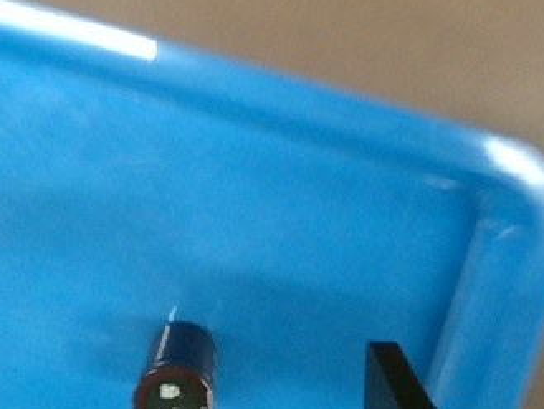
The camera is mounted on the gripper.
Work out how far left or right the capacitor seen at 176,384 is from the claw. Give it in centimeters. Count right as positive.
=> -0.4
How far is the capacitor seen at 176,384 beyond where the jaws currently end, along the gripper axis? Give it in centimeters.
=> 6.3
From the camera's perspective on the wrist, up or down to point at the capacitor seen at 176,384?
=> down
